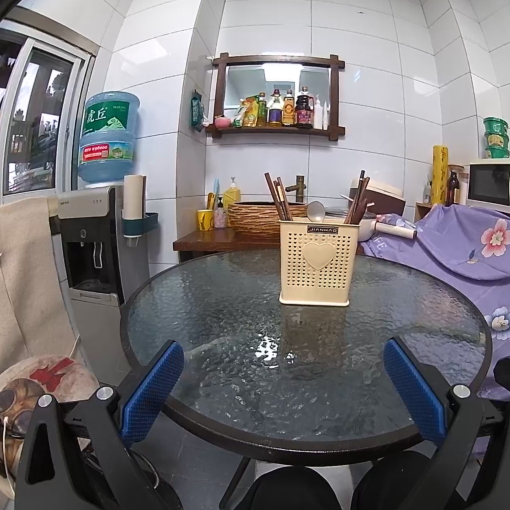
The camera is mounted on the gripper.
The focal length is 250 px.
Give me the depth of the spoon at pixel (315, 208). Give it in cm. 44.8 centimeters
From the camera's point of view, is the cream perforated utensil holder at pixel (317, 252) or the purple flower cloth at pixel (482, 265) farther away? the purple flower cloth
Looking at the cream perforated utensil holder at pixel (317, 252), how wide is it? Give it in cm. 13.1 centimeters
